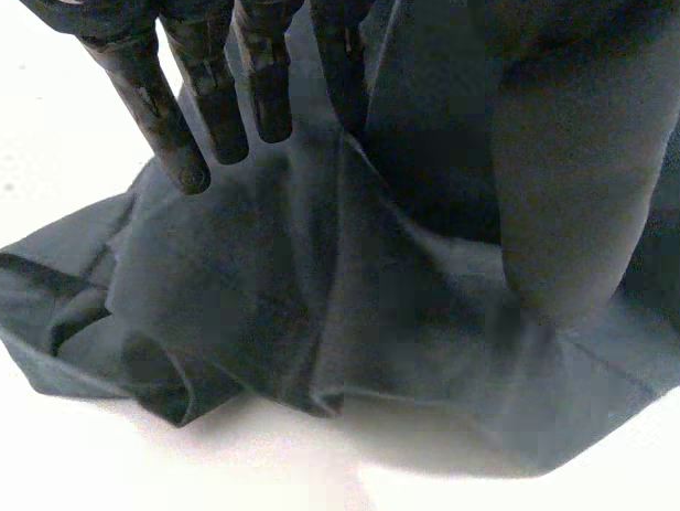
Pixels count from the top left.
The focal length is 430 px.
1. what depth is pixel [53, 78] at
about 44.8 cm
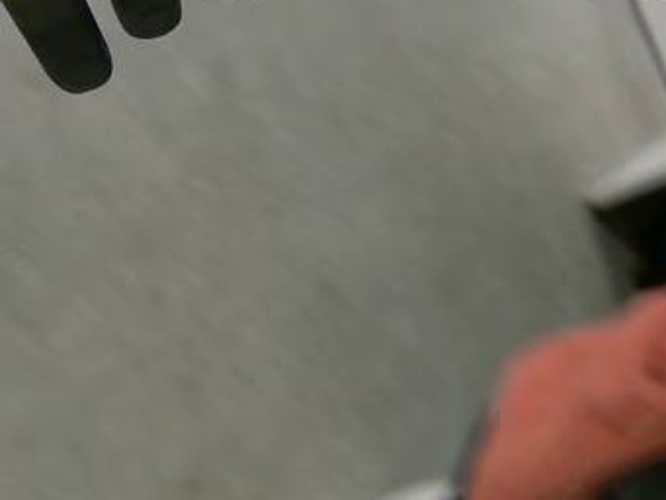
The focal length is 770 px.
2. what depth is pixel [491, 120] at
about 148.9 cm
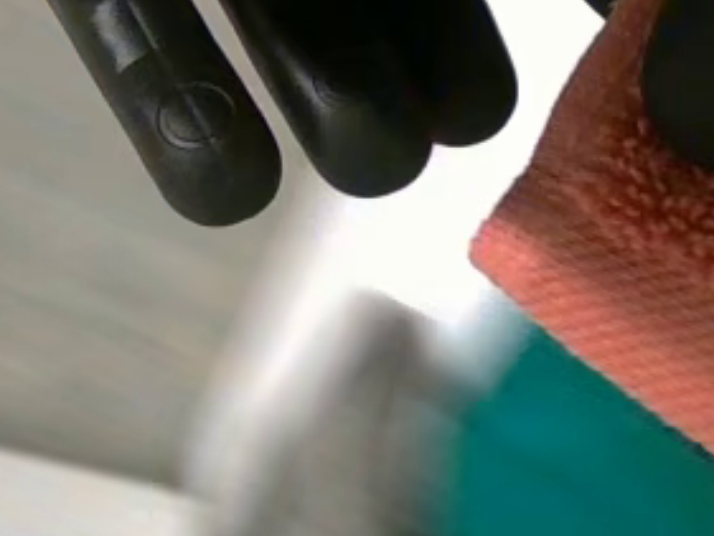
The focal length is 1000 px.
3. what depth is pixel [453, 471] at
about 32.2 cm
